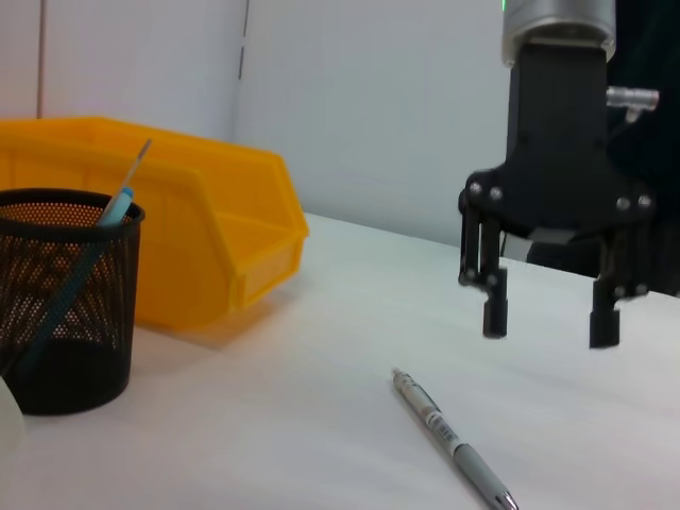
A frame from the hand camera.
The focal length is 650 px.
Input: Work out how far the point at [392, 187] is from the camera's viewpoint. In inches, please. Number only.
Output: 34.7
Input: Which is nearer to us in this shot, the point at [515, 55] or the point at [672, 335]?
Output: point at [515, 55]
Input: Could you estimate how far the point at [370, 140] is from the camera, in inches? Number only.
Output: 34.5
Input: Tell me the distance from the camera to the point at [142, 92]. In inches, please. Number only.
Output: 27.3
